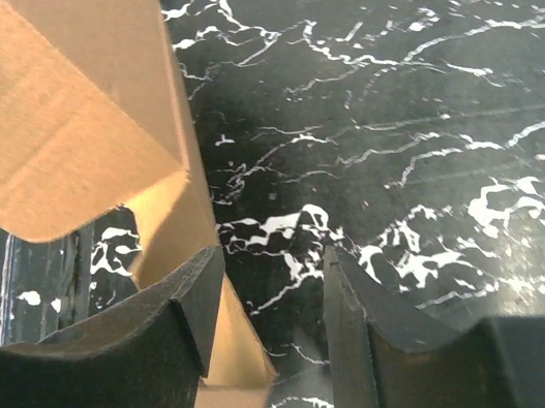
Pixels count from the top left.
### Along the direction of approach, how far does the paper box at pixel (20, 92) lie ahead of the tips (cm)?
~1.0 centimetres

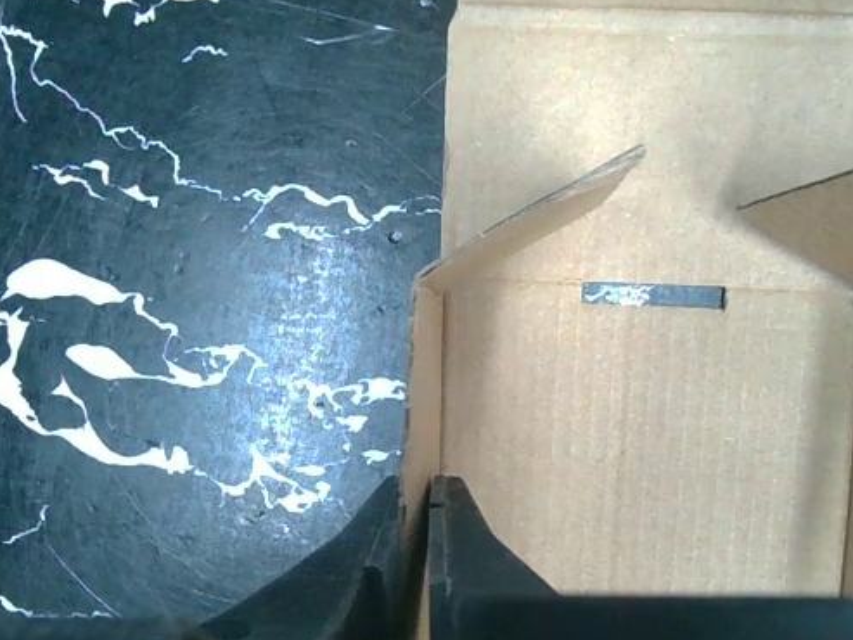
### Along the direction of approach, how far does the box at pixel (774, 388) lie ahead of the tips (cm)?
~2.1 centimetres

